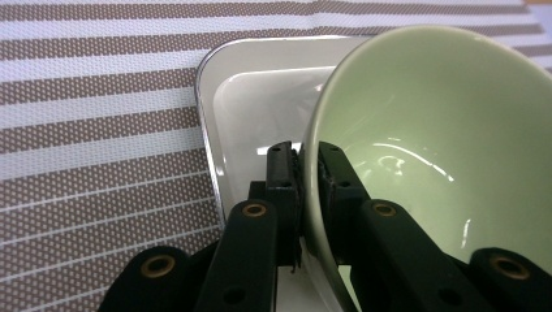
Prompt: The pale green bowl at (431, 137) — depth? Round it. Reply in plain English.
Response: 14 cm, roughly.

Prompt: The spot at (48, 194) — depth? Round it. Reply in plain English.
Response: 11 cm, roughly.

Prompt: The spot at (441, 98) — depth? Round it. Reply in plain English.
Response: 12 cm, roughly.

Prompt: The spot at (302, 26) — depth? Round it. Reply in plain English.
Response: 18 cm, roughly.

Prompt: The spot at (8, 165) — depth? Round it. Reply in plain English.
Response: 11 cm, roughly.

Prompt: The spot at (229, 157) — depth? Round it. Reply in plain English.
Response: 14 cm, roughly.

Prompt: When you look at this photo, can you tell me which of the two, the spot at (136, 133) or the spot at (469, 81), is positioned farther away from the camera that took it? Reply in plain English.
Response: The spot at (136, 133) is more distant.

